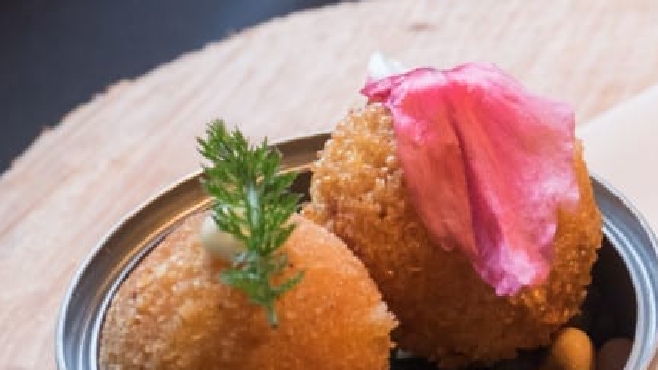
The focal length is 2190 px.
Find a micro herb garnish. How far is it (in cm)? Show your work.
Position in the image: (250, 213)
Endpoints: (221, 119), (275, 326)
Span in pixels = sqrt((275 - 221)^2 + (326 - 119)^2) = 214 px
Physical span ≈ 2.9 cm
Depth = focal length * physical span / span in pixels = 2190 * 2.9 / 214 = 29.7 cm
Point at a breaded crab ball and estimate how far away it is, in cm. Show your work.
Position in the image: (245, 359)
Endpoints: (100, 363), (387, 353)
Span in pixels = sqrt((387 - 100)^2 + (363 - 353)^2) = 287 px
Physical span ≈ 3.9 cm
Depth = focal length * physical span / span in pixels = 2190 * 3.9 / 287 = 29.8 cm
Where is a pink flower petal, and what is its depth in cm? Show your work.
Position in the image: (484, 165)
Endpoints: (427, 68), (549, 275)
Span in pixels = sqrt((549 - 427)^2 + (275 - 68)^2) = 240 px
Physical span ≈ 3.4 cm
Depth = focal length * physical span / span in pixels = 2190 * 3.4 / 240 = 31.0 cm
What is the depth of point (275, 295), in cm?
29.1
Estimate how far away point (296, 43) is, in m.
0.442
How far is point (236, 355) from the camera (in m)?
0.295
